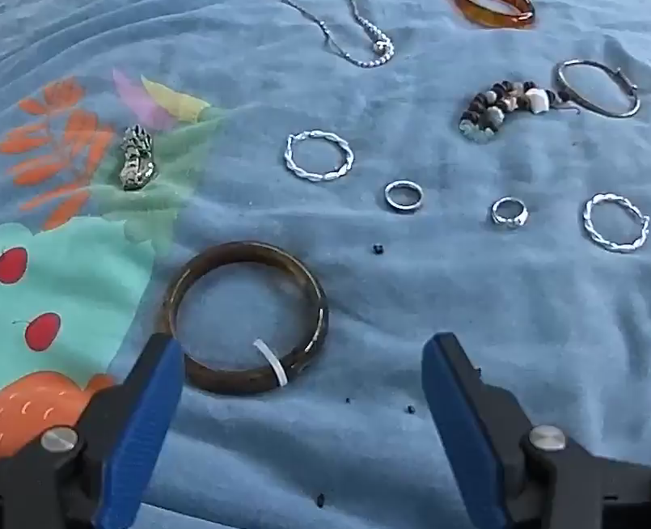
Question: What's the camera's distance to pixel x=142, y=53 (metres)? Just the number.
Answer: 0.338

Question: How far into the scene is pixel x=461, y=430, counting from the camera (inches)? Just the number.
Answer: 3.6

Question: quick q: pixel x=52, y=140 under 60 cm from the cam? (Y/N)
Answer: Y

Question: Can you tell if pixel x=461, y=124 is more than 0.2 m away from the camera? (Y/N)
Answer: Y

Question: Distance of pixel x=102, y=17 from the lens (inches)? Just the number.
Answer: 14.5

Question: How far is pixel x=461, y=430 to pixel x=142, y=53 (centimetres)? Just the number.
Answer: 35.4

